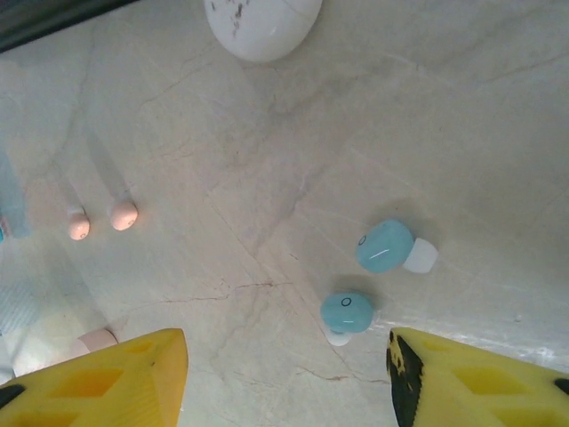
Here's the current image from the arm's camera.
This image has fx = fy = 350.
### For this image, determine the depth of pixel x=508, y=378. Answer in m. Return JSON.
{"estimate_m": 0.066}

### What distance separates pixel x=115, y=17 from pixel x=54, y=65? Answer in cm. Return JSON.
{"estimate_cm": 9.1}

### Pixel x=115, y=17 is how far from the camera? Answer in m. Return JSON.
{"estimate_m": 0.199}

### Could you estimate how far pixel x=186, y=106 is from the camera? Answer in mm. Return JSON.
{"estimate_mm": 181}

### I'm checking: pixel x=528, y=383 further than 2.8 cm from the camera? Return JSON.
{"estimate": true}

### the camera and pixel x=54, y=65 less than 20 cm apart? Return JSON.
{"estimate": false}

